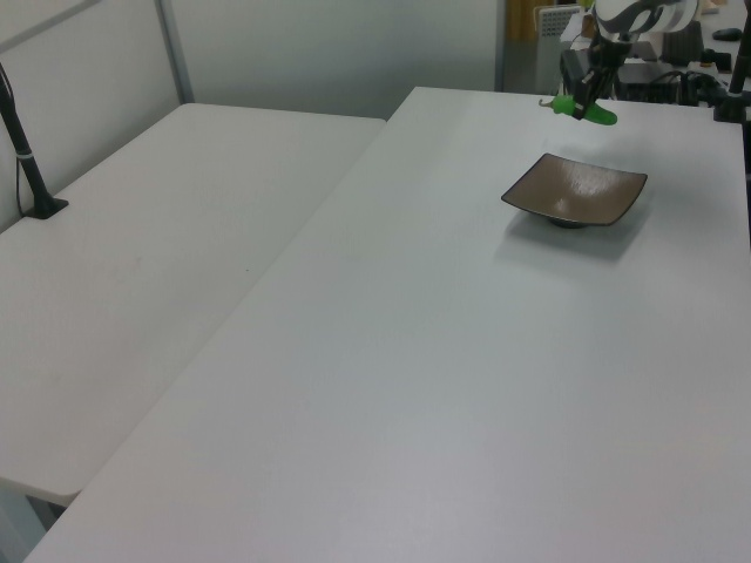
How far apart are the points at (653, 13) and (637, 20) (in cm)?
2.9
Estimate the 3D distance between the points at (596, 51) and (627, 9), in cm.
20.3
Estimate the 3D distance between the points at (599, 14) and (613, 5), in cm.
3.7
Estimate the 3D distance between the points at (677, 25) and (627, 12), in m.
0.122
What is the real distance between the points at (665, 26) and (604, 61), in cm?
16.0
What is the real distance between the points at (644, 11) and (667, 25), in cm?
8.9
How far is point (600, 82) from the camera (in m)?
1.434
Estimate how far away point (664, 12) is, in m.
1.217
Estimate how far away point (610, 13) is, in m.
1.215
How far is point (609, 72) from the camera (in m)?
1.444
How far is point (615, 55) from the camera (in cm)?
138.3
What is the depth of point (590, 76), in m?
1.416
